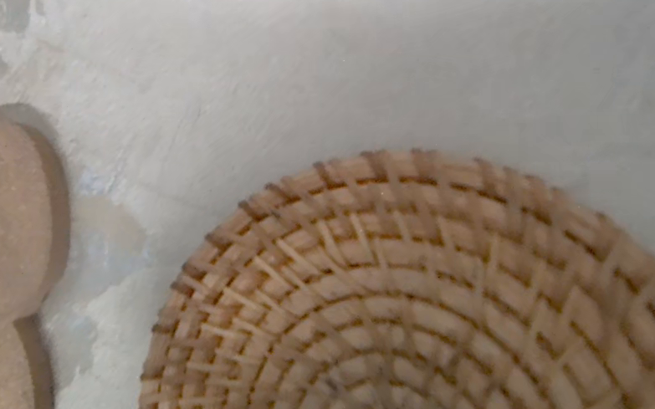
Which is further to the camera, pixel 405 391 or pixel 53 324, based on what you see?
pixel 53 324

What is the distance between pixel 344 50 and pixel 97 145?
0.065 metres

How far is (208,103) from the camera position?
12.9cm

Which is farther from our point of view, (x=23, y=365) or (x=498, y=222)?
(x=23, y=365)

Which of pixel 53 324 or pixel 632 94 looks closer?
pixel 632 94

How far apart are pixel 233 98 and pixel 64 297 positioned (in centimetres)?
6.4

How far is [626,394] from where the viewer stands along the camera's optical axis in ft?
0.335

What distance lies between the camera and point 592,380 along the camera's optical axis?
103 mm

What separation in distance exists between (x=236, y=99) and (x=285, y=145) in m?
0.016

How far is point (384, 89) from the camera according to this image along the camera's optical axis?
4.70 inches

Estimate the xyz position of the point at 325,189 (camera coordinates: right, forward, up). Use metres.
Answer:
(-0.001, 0.116, 0.003)

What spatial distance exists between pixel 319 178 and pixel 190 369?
0.047 metres

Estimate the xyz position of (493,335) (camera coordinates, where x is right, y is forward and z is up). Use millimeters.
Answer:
(27, 107, -21)

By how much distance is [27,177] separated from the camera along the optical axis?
132mm

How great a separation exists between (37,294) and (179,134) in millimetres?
52

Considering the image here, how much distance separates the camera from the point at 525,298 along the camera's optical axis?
10.6 centimetres

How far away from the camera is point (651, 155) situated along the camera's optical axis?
108 millimetres

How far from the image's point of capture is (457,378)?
0.351 ft

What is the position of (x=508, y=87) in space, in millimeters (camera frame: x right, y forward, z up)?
(32, 114, 21)

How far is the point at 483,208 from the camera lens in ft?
0.356

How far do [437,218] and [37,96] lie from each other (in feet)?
0.353
